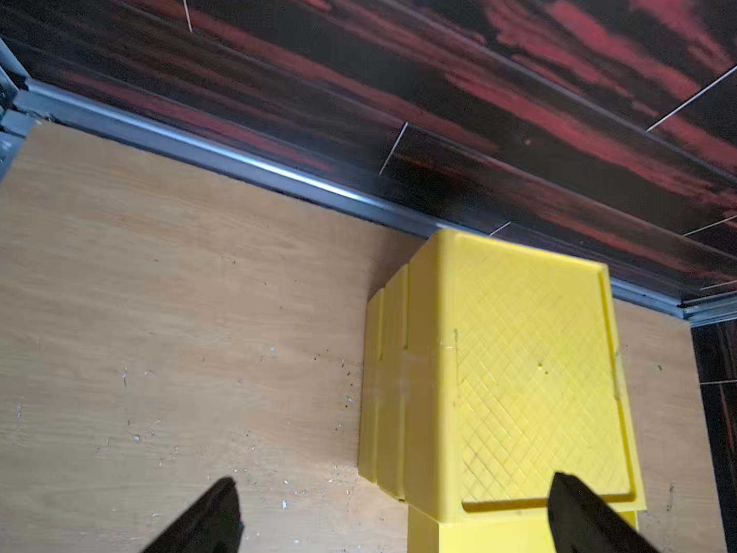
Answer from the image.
What's the distance from my viewpoint to the surface at <194, 269>?
It's 17.2 inches away.

Checking: how far is the surface at <409, 225> from my camera right now?
21.7 inches or so.

what depth is the surface at <179, 327> at
Somewhere near 16.2 inches.

distance from camera to the surface at <165, 76>?
Maybe 15.2 inches.

What's the distance to the surface at <154, 450> from the camera position?
Approximately 14.4 inches.

Depth to the surface at <155, 82>, please.
15.6 inches from the camera.

does the camera sit more than 23 inches from the surface at <155, 392>
no

